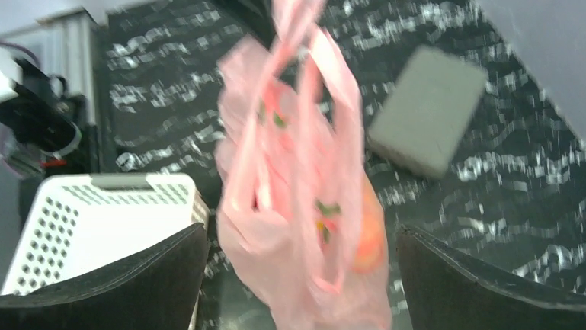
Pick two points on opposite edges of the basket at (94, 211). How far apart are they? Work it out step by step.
Physical size ≈ 21.9 cm
Edge pixels: (18, 244), (190, 178)
Apparent size = √((190 - 18)² + (244 - 178)²) = 184 px
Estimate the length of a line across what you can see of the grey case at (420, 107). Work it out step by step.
Physical size ≈ 11.8 cm
Edge pixels: (391, 94), (466, 129)
Apparent size = √((466 - 391)² + (129 - 94)²) = 83 px
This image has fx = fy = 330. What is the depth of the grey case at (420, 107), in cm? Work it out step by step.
Distance from the camera = focal length × physical size / apparent size = 330 × 11.8 / 83 = 46.9 cm
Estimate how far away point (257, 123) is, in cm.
31.4
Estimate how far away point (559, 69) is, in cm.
50.0
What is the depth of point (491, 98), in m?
0.539
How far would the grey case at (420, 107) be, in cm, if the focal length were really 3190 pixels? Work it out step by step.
Distance from the camera = focal length × physical size / apparent size = 3190 × 11.8 / 83 = 453.5 cm
